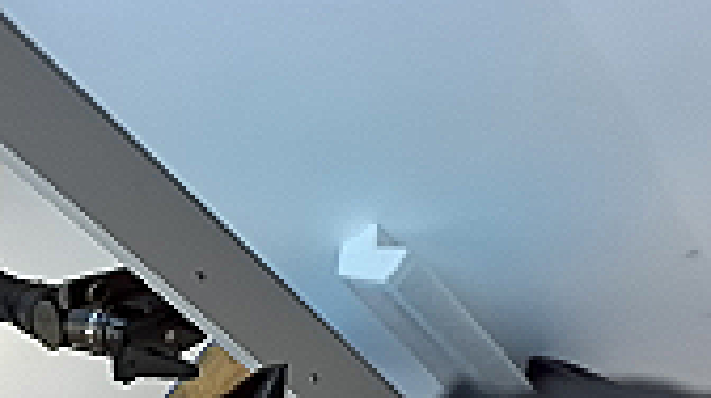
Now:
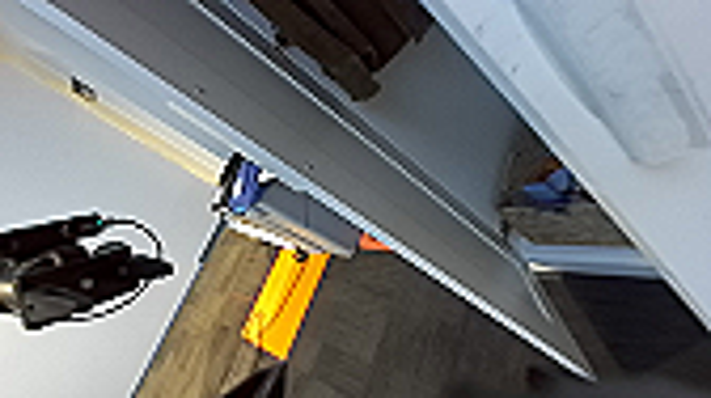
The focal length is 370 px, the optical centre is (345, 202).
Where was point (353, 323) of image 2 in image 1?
out of view
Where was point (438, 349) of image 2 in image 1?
out of view
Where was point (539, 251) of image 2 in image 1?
out of view
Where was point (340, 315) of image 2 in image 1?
out of view
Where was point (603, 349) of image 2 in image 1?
out of view
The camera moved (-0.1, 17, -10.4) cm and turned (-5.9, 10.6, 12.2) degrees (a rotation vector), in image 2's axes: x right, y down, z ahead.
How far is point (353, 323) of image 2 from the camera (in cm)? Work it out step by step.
Same point in image 1: out of view, so can't triangulate
Depth by eye ≈ 161.4 cm
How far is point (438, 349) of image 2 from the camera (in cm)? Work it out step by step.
Same point in image 1: out of view, so can't triangulate
Depth by eye ≈ 124.5 cm
